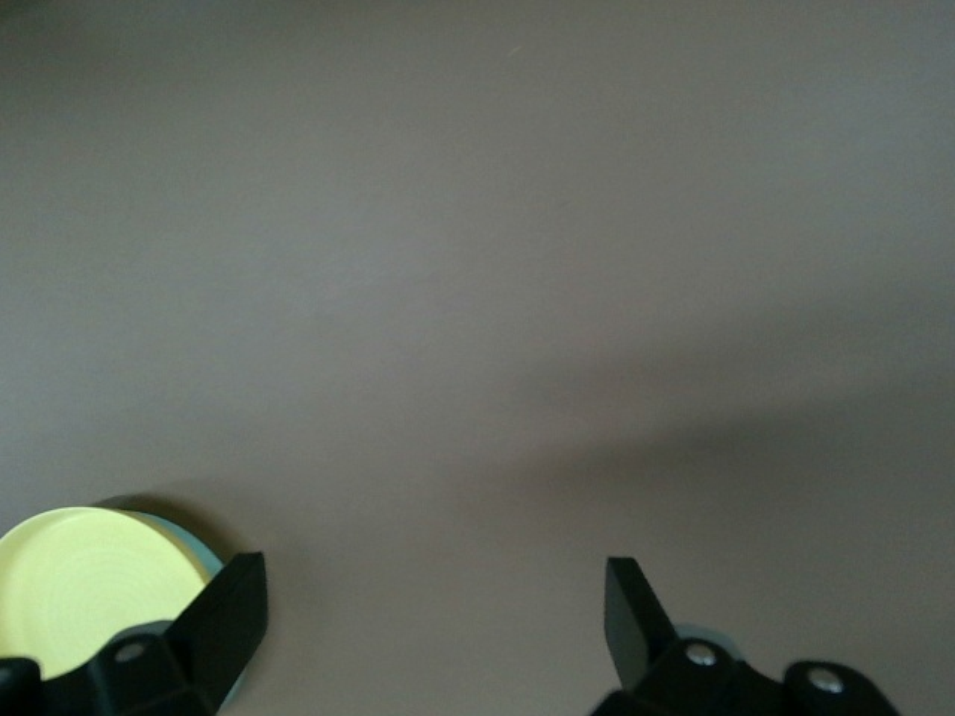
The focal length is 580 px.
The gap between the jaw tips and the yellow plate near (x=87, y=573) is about 15.0 inches.
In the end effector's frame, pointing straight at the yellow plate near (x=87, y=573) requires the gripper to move down.
